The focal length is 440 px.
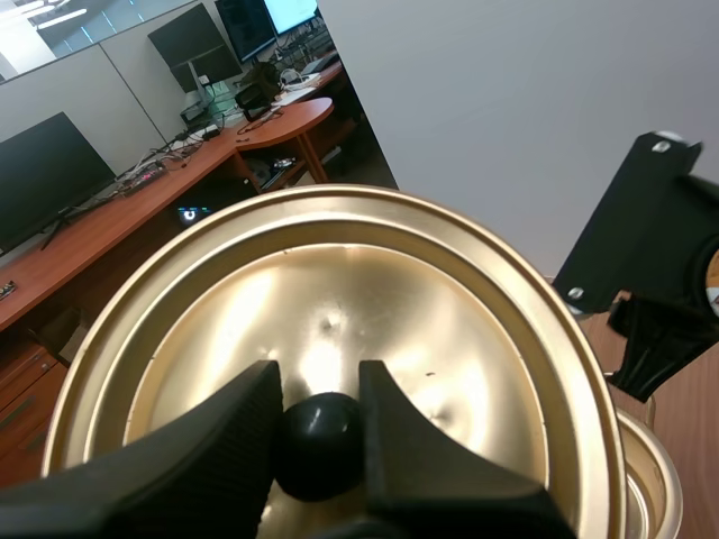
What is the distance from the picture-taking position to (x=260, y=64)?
233.9 cm

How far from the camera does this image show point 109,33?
7.458 ft

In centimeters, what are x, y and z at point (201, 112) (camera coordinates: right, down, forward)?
(-95.5, -89.7, 250.3)

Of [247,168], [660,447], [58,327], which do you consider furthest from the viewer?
[247,168]

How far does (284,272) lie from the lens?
0.154 meters

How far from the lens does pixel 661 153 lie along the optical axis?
0.224 m

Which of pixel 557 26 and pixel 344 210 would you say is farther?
pixel 557 26

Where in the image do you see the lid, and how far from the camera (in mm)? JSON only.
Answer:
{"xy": [337, 280], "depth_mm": 152}

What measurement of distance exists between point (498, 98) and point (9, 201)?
2.264 metres

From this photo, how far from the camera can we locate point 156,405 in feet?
0.472

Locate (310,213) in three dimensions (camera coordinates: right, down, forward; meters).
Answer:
(-0.020, -0.019, 0.151)

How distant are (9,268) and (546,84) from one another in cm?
230.9

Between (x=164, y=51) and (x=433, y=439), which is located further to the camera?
(x=164, y=51)

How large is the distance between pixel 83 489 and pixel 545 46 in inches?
19.72

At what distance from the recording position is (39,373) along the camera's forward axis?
1551mm

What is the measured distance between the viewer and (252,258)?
0.154 meters

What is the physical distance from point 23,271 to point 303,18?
2.355 metres

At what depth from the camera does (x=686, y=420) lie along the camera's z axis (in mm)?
435
